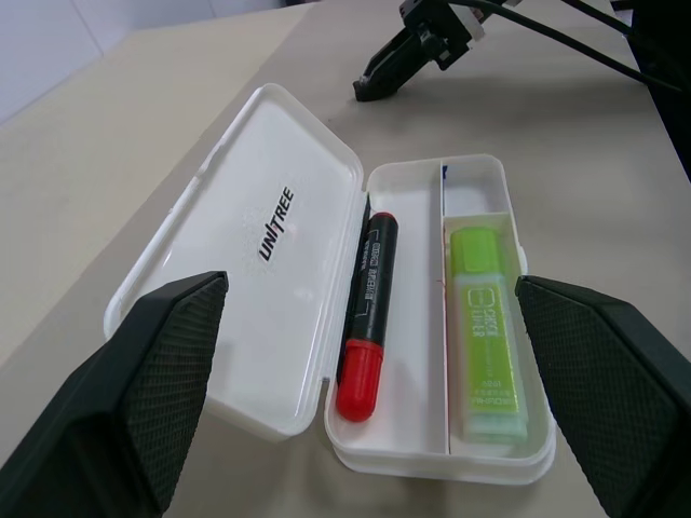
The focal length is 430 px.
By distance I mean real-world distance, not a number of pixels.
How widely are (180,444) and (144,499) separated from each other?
0.011 metres

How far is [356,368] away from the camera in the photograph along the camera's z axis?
19.0 centimetres

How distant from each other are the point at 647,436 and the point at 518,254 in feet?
0.563

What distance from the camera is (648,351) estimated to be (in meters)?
0.064

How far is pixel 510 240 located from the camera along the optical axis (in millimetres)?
233

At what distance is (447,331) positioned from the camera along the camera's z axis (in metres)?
0.212

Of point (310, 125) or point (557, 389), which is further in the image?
point (310, 125)

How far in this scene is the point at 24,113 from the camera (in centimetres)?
62.0

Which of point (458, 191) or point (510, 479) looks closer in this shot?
point (510, 479)

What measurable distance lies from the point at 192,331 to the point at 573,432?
73 millimetres

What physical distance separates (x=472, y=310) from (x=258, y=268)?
0.105 metres

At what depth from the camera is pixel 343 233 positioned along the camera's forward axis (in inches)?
9.86

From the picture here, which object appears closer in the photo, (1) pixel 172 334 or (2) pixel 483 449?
(1) pixel 172 334

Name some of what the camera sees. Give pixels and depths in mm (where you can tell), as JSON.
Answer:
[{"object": "light-green highlighter", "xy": [484, 335], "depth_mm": 198}, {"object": "pencil case", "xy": [269, 281]}, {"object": "red marker", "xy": [367, 324], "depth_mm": 205}]

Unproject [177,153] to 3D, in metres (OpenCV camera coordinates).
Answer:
(-0.170, -0.109, 0.429)

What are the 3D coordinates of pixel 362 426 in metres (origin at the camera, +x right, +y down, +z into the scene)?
(0.007, 0.072, 0.184)

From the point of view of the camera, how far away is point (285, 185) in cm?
22.7

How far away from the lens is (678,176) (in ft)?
0.831
